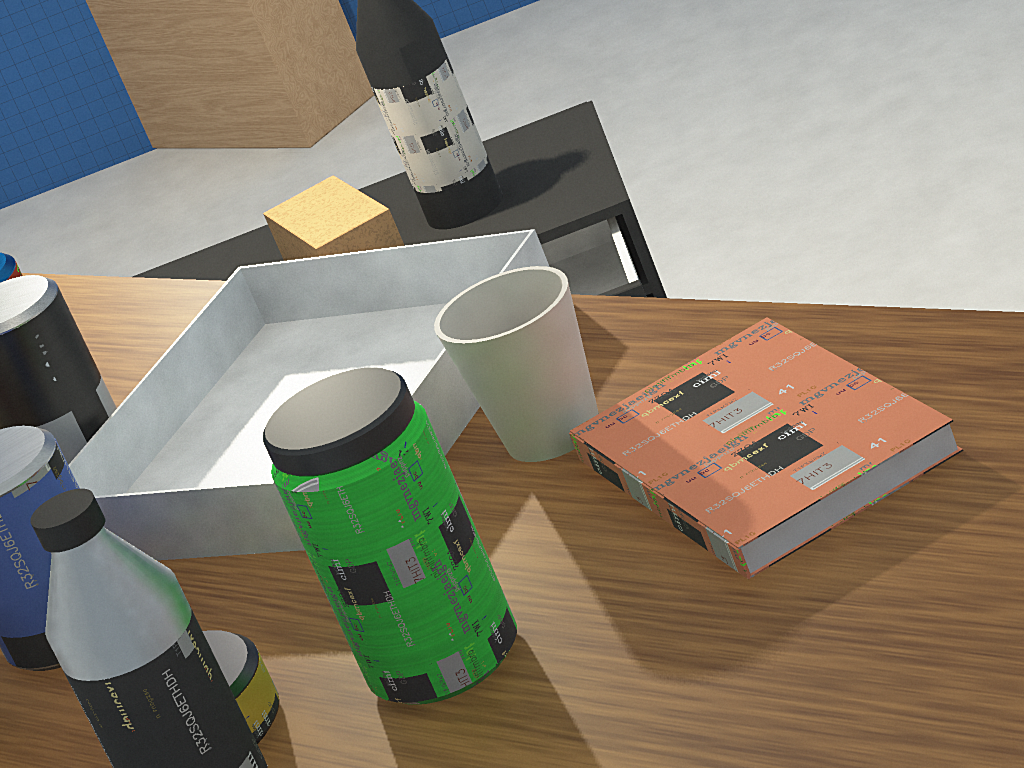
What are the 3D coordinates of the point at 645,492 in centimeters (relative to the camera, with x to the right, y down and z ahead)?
(6.6, 5.3, 152.9)

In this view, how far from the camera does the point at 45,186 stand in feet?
15.301

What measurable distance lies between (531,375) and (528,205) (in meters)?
1.305

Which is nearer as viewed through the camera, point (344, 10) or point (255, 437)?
point (255, 437)

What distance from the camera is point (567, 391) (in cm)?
160.3

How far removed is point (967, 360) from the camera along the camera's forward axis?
155.4 centimetres

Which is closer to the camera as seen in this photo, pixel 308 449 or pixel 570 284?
pixel 308 449

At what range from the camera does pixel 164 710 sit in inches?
54.10

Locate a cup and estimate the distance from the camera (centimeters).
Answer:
[522, 358], 158.2 centimeters

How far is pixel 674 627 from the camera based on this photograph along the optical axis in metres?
1.438

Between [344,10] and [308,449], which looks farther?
[344,10]

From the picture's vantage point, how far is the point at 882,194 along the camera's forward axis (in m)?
3.657

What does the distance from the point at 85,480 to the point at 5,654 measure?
0.138 metres

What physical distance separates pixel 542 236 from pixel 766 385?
49.87 inches

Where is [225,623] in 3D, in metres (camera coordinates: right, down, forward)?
(-0.147, 0.123, 1.592)

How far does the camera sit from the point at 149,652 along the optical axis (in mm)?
1363

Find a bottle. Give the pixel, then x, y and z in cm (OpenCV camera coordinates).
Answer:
(135, 648), at (-16.5, 11.6, 135.9)

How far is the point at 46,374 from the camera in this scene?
1.730 metres

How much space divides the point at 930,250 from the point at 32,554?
2.056 meters
